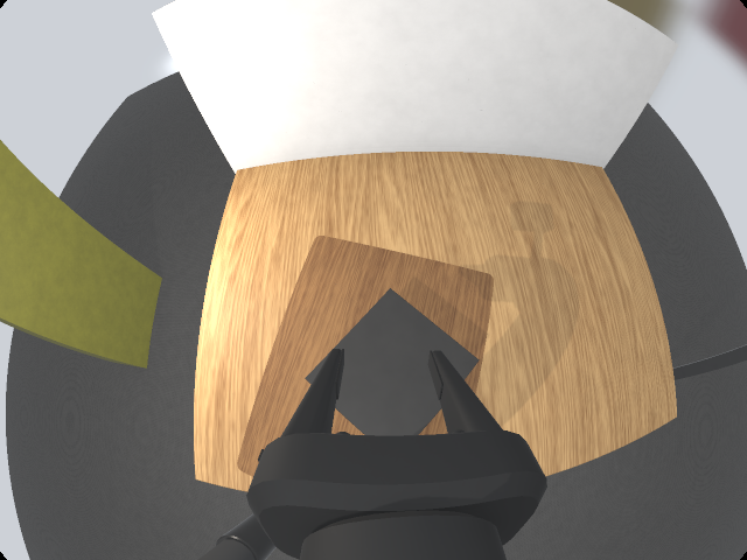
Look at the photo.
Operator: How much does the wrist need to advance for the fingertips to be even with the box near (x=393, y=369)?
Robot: 0.173 m.
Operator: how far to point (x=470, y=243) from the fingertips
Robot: 0.440 m.
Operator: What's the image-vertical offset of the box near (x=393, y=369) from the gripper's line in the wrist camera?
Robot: 0.125 m down.
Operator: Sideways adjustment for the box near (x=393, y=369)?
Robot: 0.019 m to the right.
